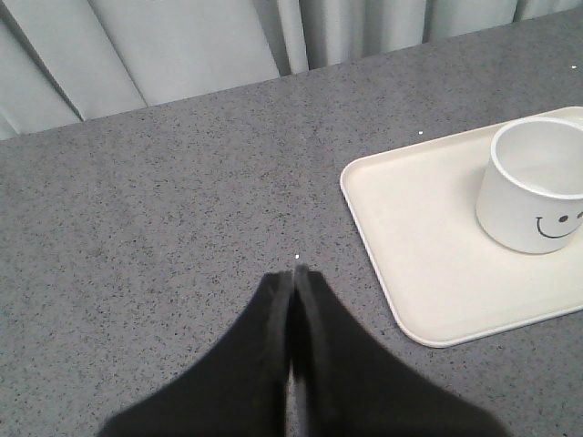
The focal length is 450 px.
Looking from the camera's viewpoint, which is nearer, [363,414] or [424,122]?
[363,414]

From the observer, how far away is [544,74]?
22.29 inches

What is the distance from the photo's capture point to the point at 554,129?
38.8 cm

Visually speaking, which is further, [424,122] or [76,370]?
[424,122]

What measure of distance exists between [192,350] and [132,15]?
39.5cm

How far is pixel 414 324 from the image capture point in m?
0.377

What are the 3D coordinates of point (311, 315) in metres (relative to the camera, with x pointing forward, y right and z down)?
(0.093, 0.004, 0.024)

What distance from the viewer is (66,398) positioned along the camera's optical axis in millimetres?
376

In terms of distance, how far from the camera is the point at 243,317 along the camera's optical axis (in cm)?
9.3

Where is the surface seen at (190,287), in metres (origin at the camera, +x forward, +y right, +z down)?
(0.431, -0.098, 0.086)

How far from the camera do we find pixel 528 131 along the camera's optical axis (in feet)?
1.292

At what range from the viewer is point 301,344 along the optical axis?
99 millimetres

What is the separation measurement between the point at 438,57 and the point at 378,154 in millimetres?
218

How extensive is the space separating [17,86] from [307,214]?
0.403 meters

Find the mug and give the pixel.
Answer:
(534, 187)

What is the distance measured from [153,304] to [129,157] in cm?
21.7

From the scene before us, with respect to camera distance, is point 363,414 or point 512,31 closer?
point 363,414

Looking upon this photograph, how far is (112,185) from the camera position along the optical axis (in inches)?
21.02
